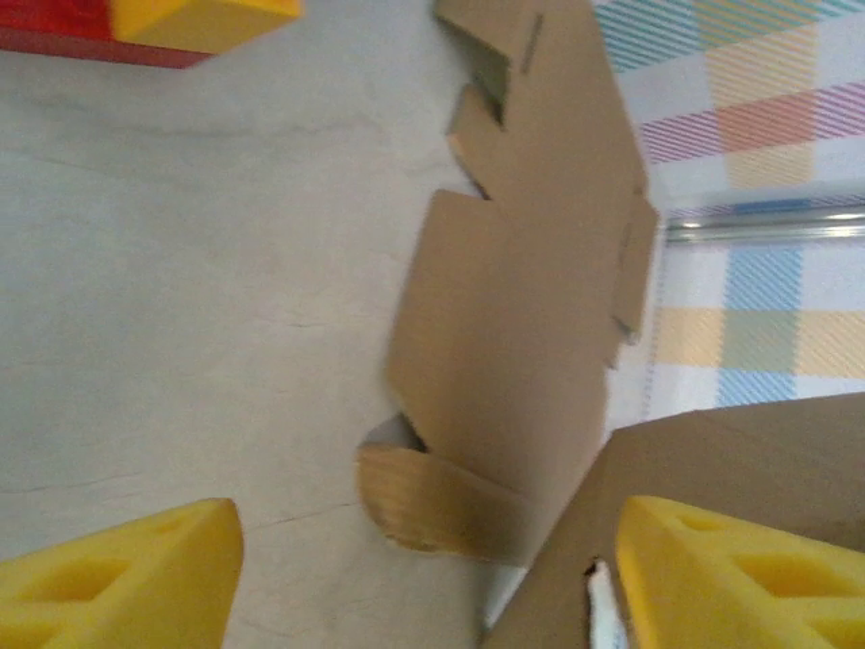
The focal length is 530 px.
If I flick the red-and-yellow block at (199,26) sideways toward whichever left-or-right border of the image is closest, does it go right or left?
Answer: Left
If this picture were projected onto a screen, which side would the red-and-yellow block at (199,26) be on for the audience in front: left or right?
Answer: Left
